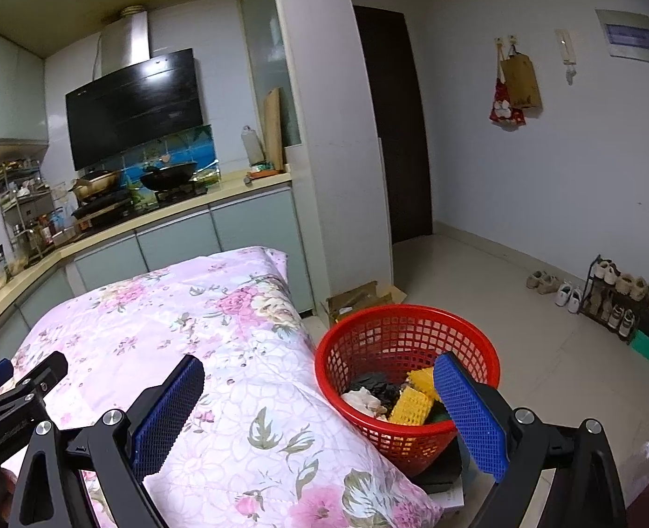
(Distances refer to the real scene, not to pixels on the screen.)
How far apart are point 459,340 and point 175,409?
34.3cm

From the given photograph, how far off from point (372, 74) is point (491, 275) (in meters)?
1.663

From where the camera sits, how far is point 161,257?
1.132 m

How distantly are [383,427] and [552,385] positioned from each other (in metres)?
1.110

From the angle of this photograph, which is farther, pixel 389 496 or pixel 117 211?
pixel 117 211

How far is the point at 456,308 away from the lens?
1406mm

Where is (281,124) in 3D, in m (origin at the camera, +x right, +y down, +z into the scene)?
(-0.188, -0.622, 1.166)

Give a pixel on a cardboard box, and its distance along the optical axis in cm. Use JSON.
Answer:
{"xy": [359, 299], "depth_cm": 124.2}

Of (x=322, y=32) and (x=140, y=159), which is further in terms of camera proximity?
(x=140, y=159)

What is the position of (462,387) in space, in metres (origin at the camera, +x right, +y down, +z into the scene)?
(0.046, 0.040, 0.081)

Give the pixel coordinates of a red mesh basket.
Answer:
(408, 341)

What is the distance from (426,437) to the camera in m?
0.213

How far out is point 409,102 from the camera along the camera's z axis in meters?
1.980

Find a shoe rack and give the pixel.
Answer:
(615, 294)

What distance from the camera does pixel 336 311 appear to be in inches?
47.76

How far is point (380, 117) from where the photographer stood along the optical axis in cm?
195.4

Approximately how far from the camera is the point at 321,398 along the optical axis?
0.794 feet

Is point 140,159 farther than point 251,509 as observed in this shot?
Yes

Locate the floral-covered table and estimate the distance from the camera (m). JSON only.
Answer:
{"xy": [210, 336], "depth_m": 0.346}

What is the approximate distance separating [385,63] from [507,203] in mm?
1384

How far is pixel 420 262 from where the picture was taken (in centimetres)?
195.5
